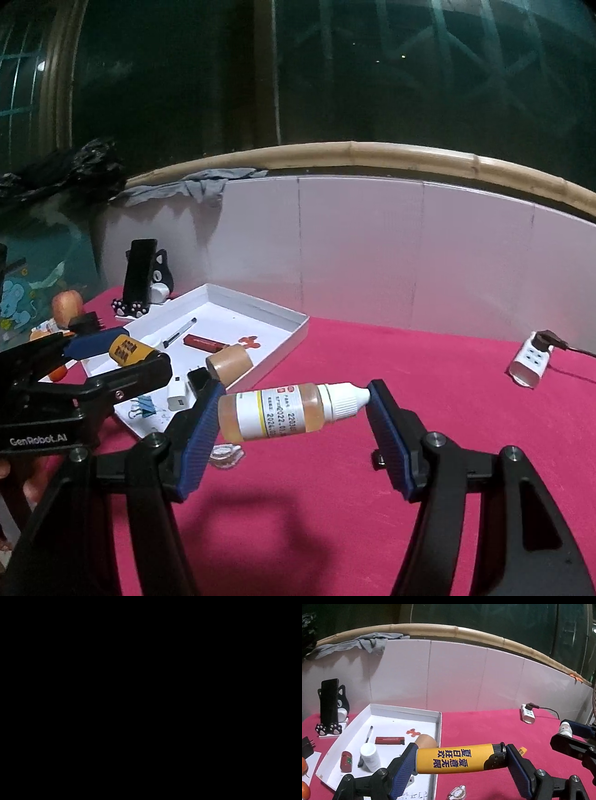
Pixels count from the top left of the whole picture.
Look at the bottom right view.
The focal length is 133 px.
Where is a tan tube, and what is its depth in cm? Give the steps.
Pixel: (426, 740)
Endpoints: (414, 741), (436, 741)
Size in pixels = 436 - 414 = 22 px
True size ≈ 4.7 cm
Depth = focal length × true size / size in pixels = 133 × 4.7 / 22 = 28.4 cm
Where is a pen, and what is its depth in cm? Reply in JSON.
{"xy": [369, 735], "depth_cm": 29.8}
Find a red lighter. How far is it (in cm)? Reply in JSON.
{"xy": [389, 740], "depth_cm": 29.1}
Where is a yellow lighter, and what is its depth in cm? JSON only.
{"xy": [460, 758], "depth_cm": 10.3}
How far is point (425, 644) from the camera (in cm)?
35.0
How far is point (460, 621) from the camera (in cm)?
51.7
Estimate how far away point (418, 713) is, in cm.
39.6
